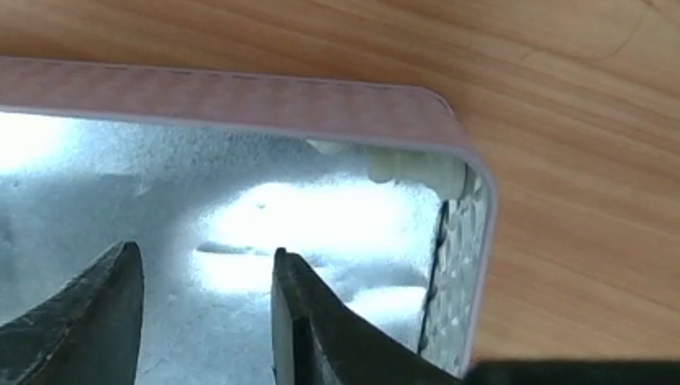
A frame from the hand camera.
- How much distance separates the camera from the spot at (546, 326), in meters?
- about 0.224 m
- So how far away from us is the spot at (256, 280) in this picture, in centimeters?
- about 21.3 cm
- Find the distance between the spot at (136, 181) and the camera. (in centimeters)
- about 19.8 cm
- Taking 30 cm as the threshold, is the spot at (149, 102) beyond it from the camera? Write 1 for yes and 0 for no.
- 0
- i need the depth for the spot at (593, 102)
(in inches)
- about 7.8 in
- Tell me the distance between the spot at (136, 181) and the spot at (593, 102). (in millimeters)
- about 127 mm
